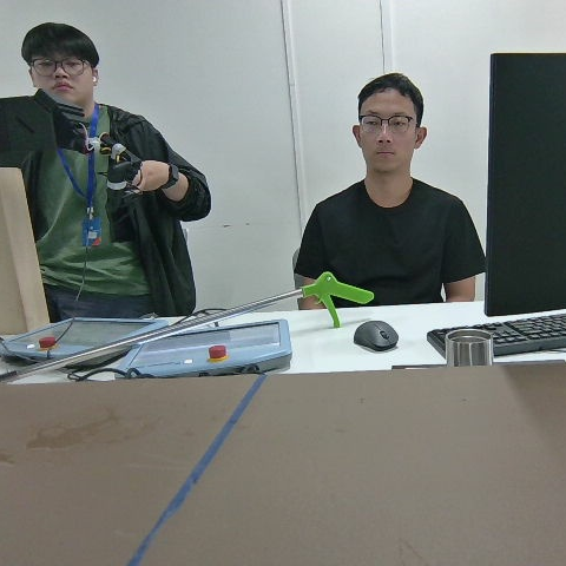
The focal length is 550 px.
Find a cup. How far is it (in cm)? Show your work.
Pixel: (467, 344)
Edge pixels: (446, 347), (492, 347)
Apparent size = 492 - 446 = 46 px
Real size ~ 5.4 cm
Depth = focal length * real size / apparent size = 550 * 5.4 / 46 = 64.6 cm
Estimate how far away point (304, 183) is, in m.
2.489
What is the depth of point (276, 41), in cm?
237.7
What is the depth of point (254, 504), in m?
0.389
